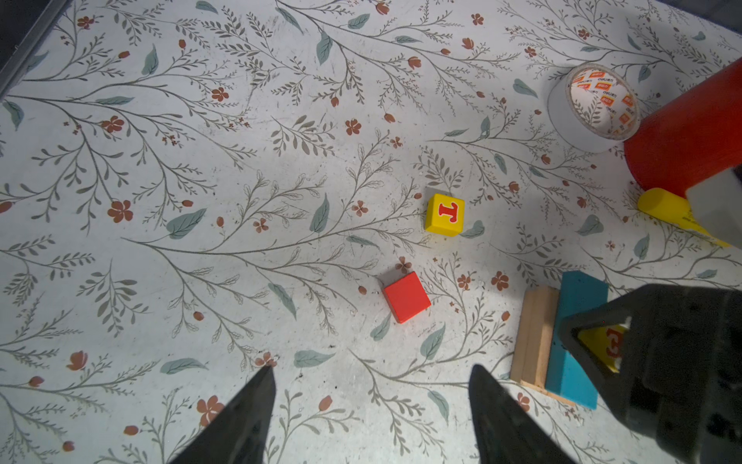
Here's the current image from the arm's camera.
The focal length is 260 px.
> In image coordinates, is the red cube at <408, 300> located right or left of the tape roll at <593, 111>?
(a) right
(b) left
b
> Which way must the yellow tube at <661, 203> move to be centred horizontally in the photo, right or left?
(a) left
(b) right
a
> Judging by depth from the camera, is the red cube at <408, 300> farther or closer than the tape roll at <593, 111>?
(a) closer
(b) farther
a
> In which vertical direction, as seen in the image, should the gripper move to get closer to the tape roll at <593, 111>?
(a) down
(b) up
b
